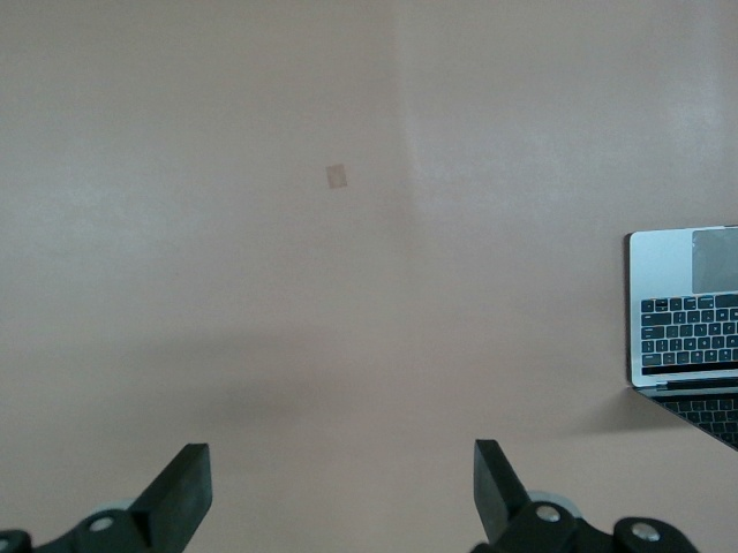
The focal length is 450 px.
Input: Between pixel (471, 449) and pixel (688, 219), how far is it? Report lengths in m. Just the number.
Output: 0.424
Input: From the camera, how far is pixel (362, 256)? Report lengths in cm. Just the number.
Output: 59.3
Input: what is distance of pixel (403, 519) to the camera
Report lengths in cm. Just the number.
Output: 62.5
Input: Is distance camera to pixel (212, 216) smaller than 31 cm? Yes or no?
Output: No
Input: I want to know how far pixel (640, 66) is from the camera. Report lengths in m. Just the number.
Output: 0.568
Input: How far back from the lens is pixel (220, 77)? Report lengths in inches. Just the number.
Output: 22.6
